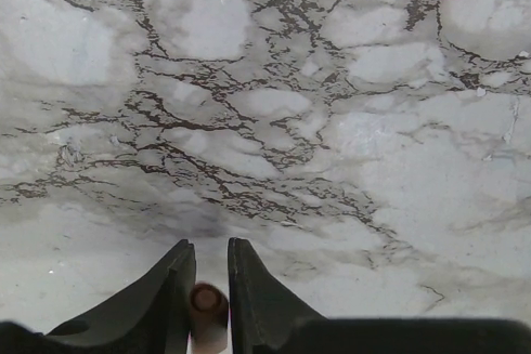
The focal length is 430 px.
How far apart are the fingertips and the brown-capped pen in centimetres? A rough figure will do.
3cm

